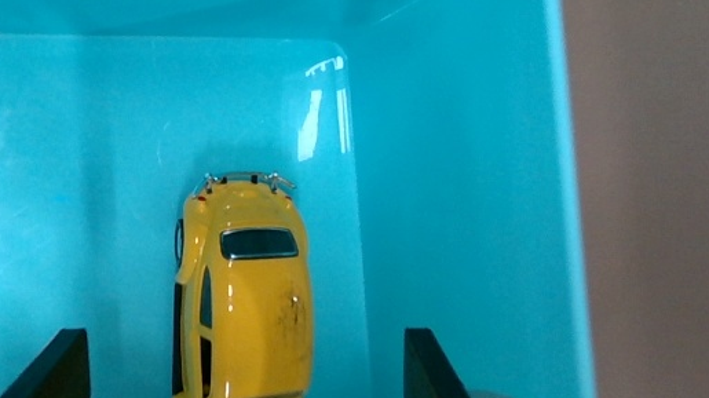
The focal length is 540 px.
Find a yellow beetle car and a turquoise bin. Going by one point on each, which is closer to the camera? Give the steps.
Yellow beetle car: pixel (244, 303), depth ~ 15.9 cm
Turquoise bin: pixel (79, 30), depth ~ 18.0 cm
Depths: 15.9 < 18.0
Closer to the camera: yellow beetle car
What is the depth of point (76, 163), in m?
0.18
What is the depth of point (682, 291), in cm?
29.1
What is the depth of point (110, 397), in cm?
18.0
